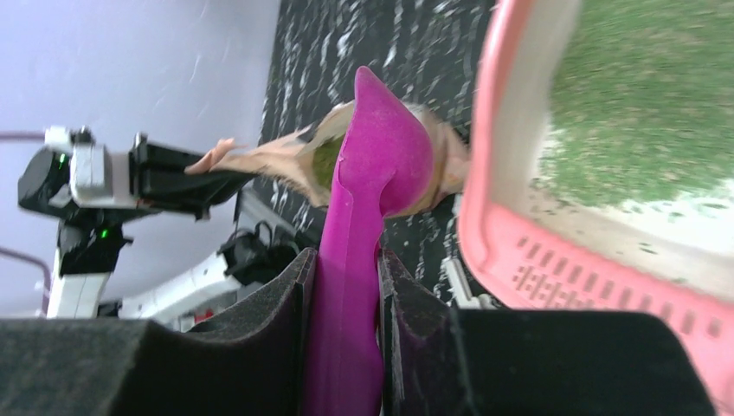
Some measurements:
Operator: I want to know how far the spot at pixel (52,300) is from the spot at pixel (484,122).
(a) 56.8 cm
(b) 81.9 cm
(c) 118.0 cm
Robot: a
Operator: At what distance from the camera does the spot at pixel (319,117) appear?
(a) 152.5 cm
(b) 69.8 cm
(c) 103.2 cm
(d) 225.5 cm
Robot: b
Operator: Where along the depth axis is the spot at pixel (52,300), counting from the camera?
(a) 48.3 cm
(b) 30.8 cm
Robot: a
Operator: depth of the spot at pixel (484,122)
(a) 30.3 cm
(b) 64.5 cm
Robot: a
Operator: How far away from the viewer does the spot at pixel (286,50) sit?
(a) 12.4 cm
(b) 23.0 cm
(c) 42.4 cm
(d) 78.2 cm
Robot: d
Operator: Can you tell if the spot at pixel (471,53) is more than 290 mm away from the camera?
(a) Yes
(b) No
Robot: a
